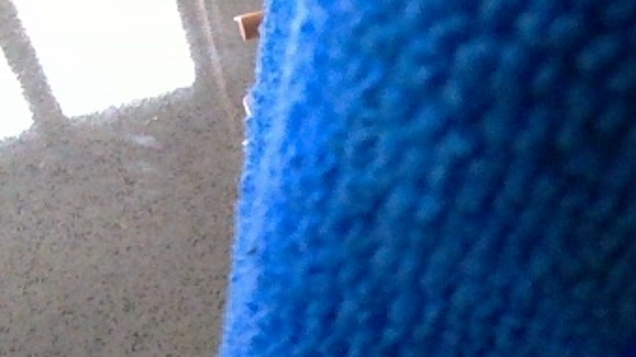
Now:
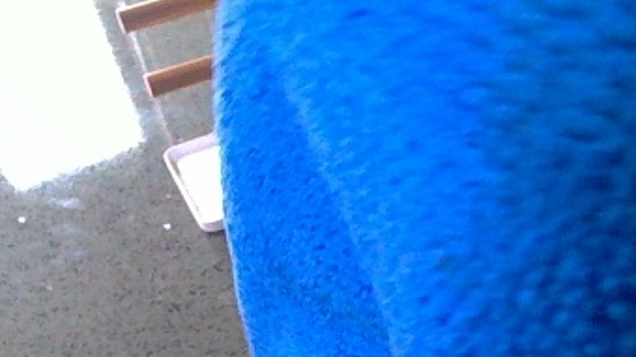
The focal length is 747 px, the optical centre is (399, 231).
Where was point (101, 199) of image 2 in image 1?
[178, 139]
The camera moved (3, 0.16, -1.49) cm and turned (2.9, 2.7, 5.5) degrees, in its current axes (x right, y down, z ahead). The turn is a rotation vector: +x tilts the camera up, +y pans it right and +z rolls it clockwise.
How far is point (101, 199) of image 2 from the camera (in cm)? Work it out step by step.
Match in image 1: (178, 139)
Lens distortion: small
Without the rotation = (178, 139) rotated by (-2.9, -2.7, -5.5) degrees = (134, 200)
Parallax in x = 134 − 101 = 33 px
Pixels from centre = 134 − 399 = -265 px
Depth = (focal length × move right − pixels from centre × move ahead) / parallax = (747 × 3 − (-265) × (-1.49)) / 33 = (2241 − 394.85) / 33 = 1846.15 / 33 = 55.9 cm
